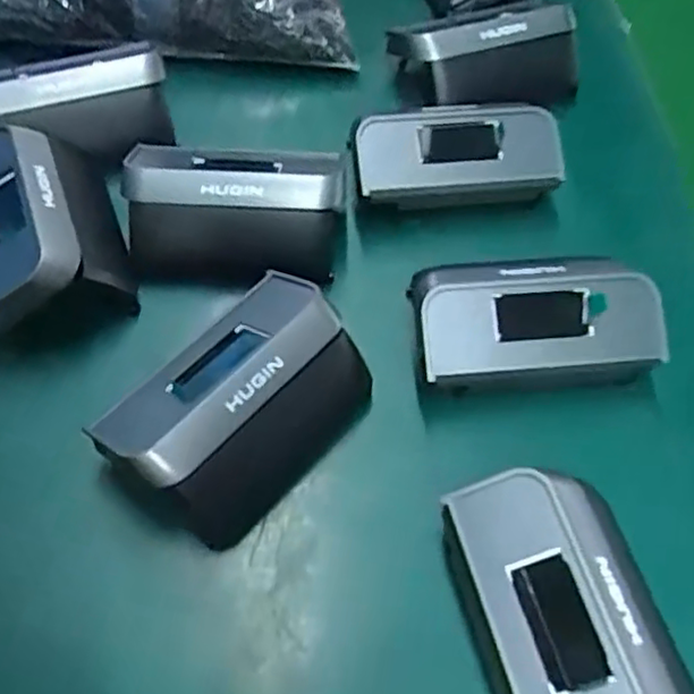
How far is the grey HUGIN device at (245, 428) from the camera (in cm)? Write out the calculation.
Endpoints: (126, 490), (335, 309)
True size: about 8.0 cm
Apparent size = sqrt((335 - 126)^2 + (490 - 309)^2) = 276 px
Focal length: about 710 px
Depth = focal length * true size / apparent size = 710 * 8.0 / 276 = 20.6 cm
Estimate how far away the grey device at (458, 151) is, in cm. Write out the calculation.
Endpoints: (354, 163), (562, 147)
True size: about 7.6 cm
Apparent size = sqrt((562 - 354)^2 + (163 - 147)^2) = 209 px
Depth = focal length * true size / apparent size = 710 * 7.6 / 209 = 25.8 cm
